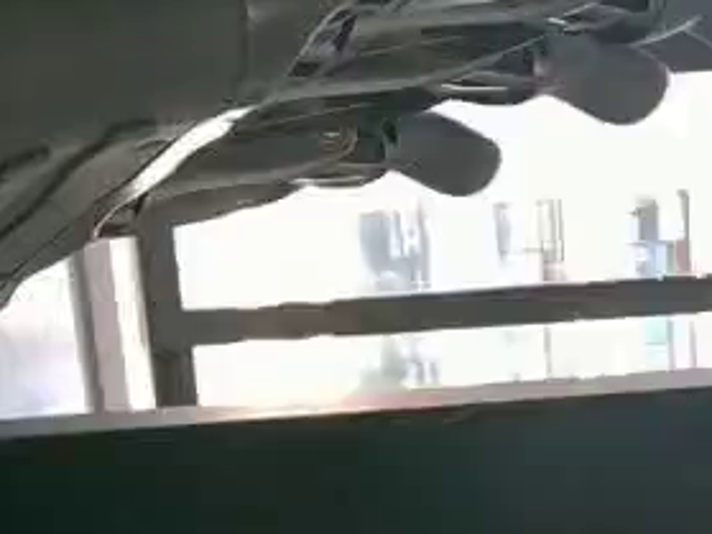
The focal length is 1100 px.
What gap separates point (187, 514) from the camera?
1.096 feet

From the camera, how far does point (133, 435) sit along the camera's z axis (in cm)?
33.8

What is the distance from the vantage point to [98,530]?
0.339m

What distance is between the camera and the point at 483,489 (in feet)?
1.045
